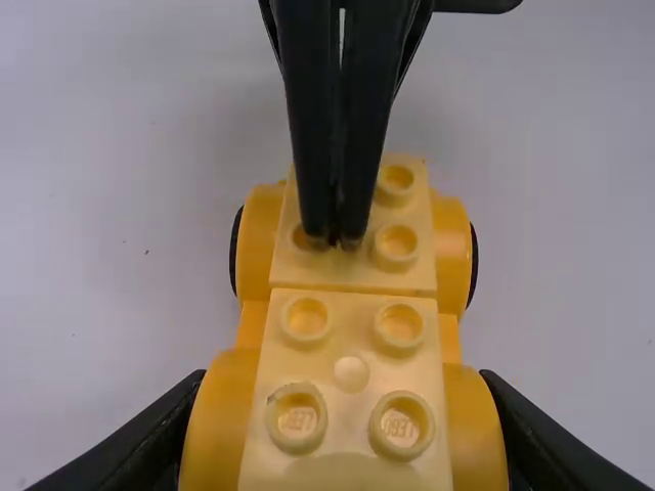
1. What distance lies between the car at (353, 349) and the tips of the gripper in centimetres?
3.1 cm
